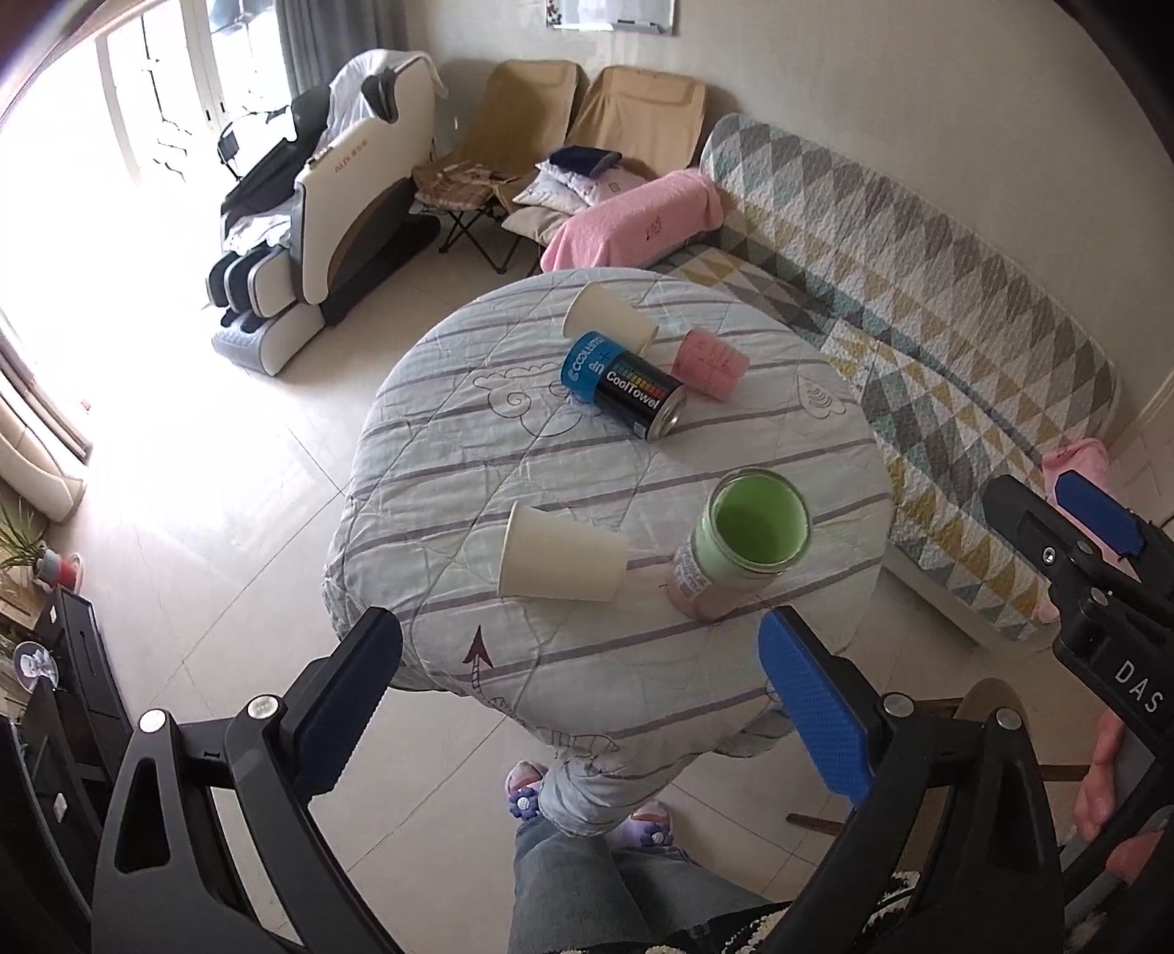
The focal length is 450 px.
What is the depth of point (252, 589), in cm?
104.6
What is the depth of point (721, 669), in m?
0.319
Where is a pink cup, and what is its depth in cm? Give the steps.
Position in the image: (706, 362)
Edge pixels: (679, 347), (738, 381)
Apparent span = √((738 − 679)² + (381 − 347)²) = 68 px
Actual span ≈ 6.7 cm
Distance = focal length × actual span / apparent span = 450 × 6.7 / 68 = 44.3 cm
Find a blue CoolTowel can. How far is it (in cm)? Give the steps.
Position in the image: (605, 376)
Edge pixels: (606, 412), (641, 358)
Apparent span = √((641 − 606)² + (412 − 358)²) = 64 px
Actual span ≈ 6.1 cm
Distance = focal length × actual span / apparent span = 450 × 6.1 / 64 = 42.9 cm
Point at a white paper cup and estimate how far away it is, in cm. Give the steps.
Position in the image: (556, 558)
Edge pixels: (503, 549), (624, 573)
Apparent span = √((624 − 503)² + (573 − 549)²) = 123 px
Actual span ≈ 8.7 cm
Distance = focal length × actual span / apparent span = 450 × 8.7 / 123 = 31.8 cm
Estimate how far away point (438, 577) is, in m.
0.357
